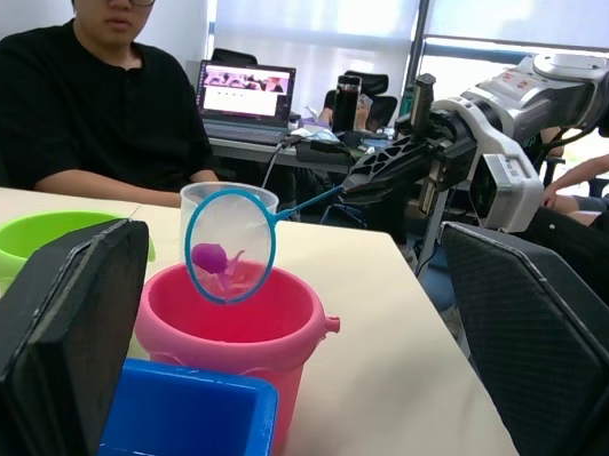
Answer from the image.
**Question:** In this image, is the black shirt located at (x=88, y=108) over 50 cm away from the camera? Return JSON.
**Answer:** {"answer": true}

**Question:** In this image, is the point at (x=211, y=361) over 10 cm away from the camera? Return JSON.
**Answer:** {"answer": true}

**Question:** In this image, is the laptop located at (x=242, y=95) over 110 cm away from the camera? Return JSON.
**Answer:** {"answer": true}

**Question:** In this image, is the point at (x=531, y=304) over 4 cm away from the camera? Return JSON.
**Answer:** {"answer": true}

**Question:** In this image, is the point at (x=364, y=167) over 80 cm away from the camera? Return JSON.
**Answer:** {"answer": false}

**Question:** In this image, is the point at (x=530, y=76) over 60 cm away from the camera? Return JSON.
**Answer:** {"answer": false}

